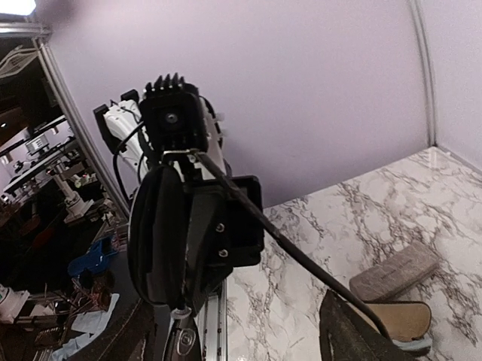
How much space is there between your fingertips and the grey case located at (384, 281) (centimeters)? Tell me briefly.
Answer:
37.3 cm in a straight line.
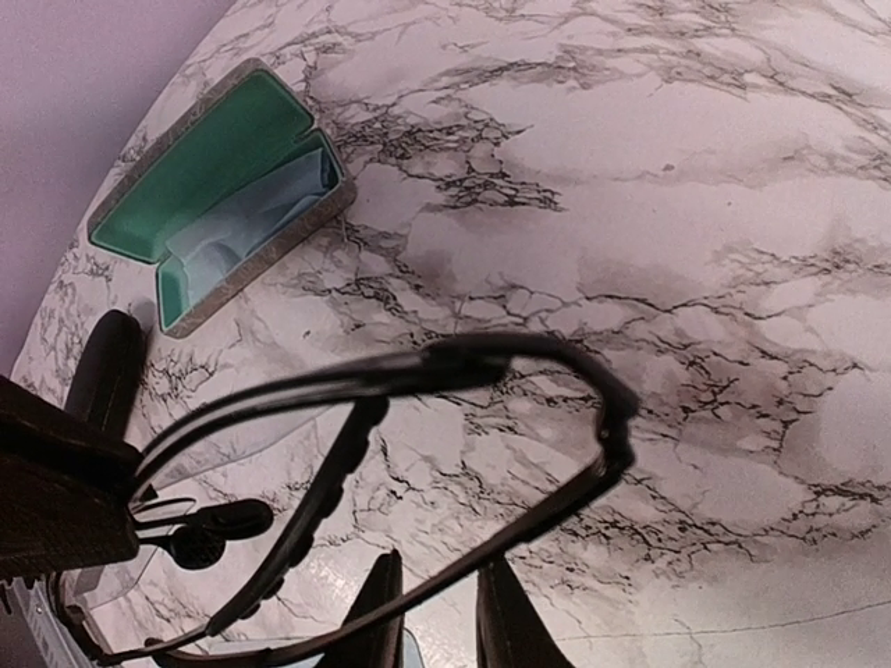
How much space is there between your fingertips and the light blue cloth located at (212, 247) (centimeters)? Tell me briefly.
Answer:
26.9 cm in a straight line.
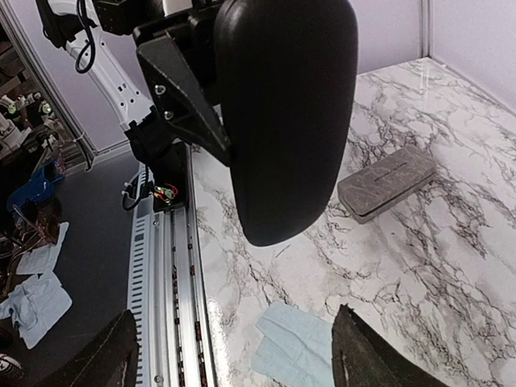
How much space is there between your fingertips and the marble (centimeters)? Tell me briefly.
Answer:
34.2 cm in a straight line.
